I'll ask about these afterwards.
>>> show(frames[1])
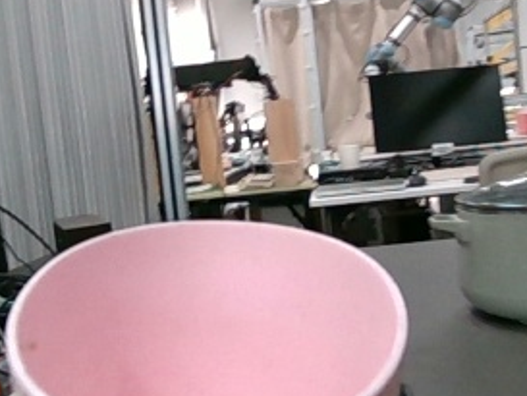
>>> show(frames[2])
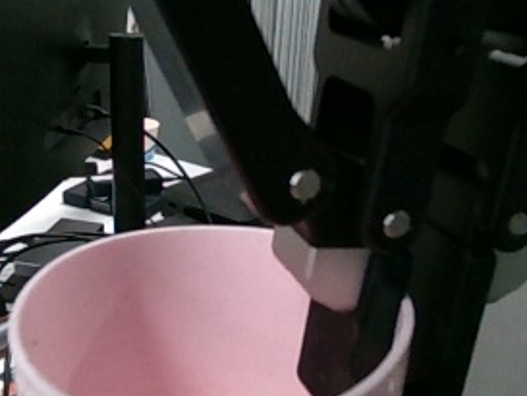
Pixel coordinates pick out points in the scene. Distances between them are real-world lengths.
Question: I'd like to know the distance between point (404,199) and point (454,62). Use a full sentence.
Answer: The 3D distance between point (404,199) and point (454,62) comes to 23 mm.

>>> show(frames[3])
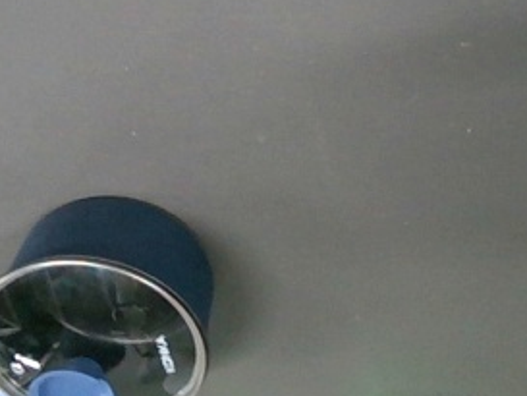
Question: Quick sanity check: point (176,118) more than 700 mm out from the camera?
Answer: No.

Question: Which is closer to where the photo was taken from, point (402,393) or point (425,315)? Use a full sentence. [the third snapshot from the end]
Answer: Checking point (402,393) against point (425,315), the one with less depth is point (402,393).

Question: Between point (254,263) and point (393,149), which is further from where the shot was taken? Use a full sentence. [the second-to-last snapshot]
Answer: Of point (393,149) and point (254,263), the one farther from the camera is point (254,263).

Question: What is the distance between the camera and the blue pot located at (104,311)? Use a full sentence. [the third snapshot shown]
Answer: The range from the camera to the blue pot located at (104,311) is 520 mm.

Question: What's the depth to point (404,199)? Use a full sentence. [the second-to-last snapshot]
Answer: Seen from the camera, point (404,199) lies at a depth of 119 mm.

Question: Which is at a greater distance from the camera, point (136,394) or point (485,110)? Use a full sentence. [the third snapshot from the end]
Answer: Looking at point (136,394) and point (485,110), the one further back is point (485,110).

